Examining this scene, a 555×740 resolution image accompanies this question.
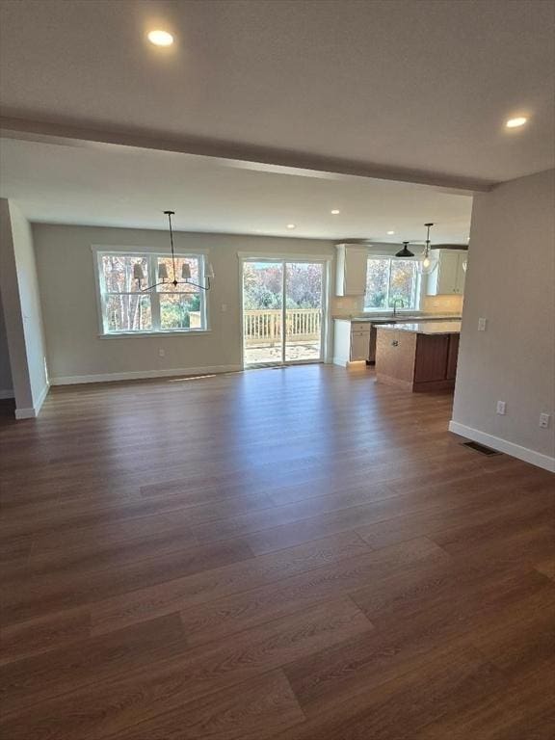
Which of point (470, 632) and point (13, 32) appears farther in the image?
point (470, 632)

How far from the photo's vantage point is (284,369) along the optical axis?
24.4 ft

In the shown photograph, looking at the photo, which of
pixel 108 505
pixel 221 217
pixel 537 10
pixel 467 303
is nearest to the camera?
pixel 537 10

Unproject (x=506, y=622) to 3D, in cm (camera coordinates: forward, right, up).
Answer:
(179, 104, -115)

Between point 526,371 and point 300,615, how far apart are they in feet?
9.29

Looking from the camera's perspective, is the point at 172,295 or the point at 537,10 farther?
the point at 172,295

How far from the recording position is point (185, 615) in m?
1.83

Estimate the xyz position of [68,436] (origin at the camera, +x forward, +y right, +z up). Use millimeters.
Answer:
(4074, -2164, -685)

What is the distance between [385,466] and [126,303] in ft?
16.8

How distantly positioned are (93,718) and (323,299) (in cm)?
727

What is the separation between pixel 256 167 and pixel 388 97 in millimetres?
1074

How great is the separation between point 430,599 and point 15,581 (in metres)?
2.11

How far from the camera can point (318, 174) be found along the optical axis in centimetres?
286

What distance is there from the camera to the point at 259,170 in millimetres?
2773

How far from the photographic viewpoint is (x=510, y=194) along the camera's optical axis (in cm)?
338

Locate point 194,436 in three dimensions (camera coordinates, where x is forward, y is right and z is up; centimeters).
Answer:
(408, -87, -69)

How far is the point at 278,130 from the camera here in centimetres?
228

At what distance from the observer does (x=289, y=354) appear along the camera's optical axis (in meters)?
8.36

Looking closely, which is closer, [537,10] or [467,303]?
[537,10]

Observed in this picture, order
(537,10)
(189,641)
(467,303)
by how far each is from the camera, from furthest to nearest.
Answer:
(467,303)
(189,641)
(537,10)

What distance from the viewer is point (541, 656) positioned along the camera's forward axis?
163cm

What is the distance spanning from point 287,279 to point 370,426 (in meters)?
4.17

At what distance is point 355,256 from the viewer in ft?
24.9
